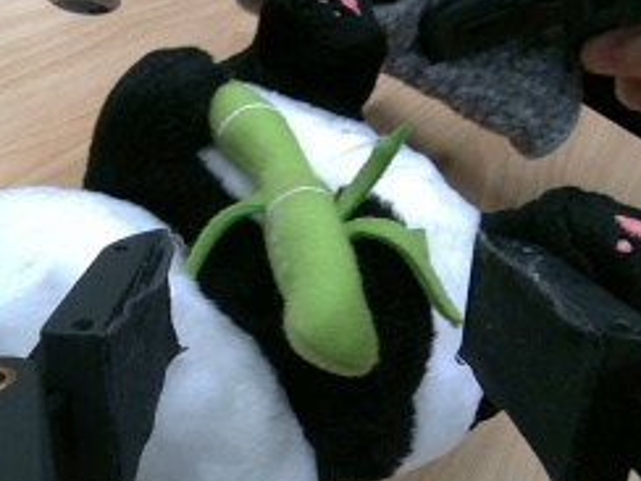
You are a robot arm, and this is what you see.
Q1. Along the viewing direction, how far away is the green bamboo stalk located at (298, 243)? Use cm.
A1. 11.7 centimeters

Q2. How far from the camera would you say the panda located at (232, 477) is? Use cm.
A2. 11.6 centimeters

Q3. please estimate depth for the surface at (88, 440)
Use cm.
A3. 6.9 centimeters

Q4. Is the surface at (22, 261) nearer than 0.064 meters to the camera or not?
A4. no

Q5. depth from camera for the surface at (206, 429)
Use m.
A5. 0.114 meters

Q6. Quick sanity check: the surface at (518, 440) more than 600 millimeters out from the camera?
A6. no

